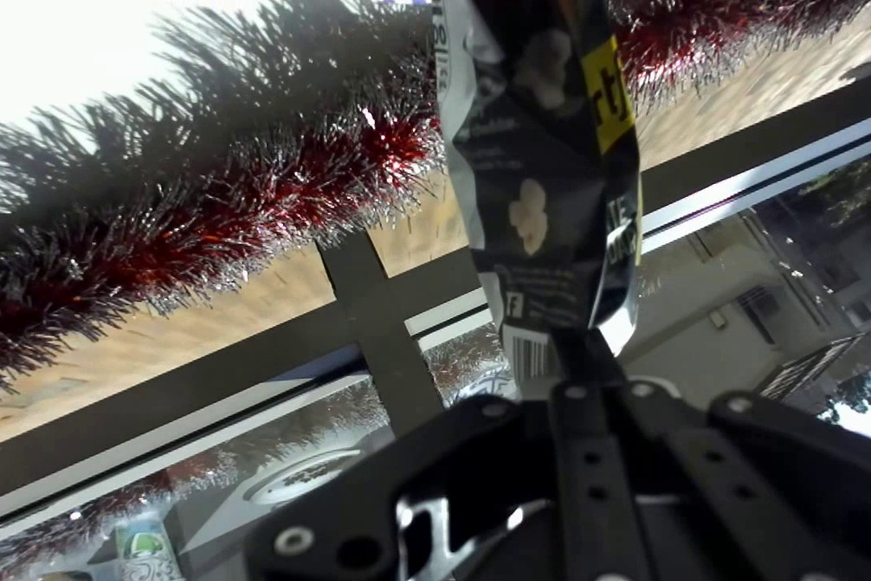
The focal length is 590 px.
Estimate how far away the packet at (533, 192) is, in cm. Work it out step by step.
Physical size ≈ 4.7 cm
Opposite edges: (458, 204), (638, 176)
Size in pixels = sqrt((638 - 458)^2 + (204 - 176)^2) = 182 px
Depth = focal length * physical size / size in pixels = 590 * 4.7 / 182 = 15.2 cm
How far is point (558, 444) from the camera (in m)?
0.101
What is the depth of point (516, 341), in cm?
16.9
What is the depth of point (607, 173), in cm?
13.9
